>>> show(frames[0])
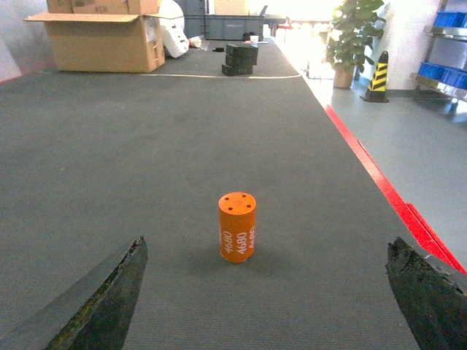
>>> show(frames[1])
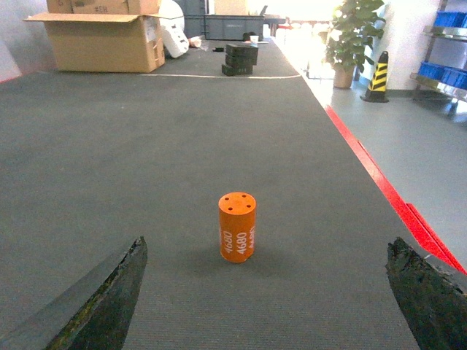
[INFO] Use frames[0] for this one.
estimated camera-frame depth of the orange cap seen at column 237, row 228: 14 inches.
